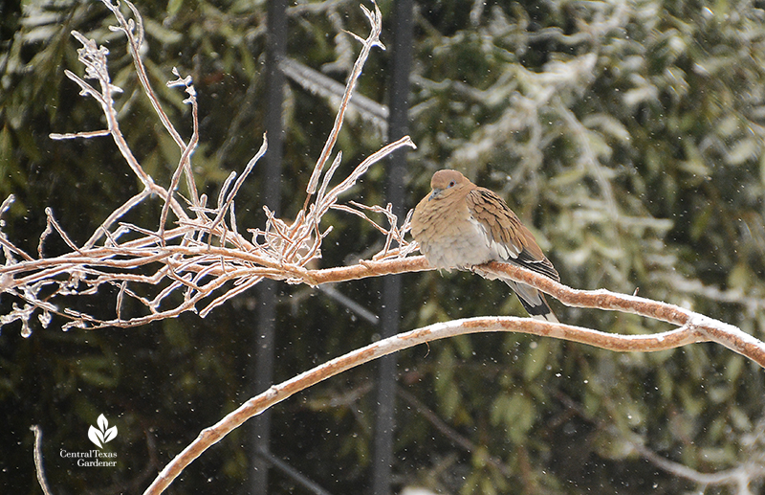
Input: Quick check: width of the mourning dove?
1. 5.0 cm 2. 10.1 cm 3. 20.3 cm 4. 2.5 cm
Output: 2
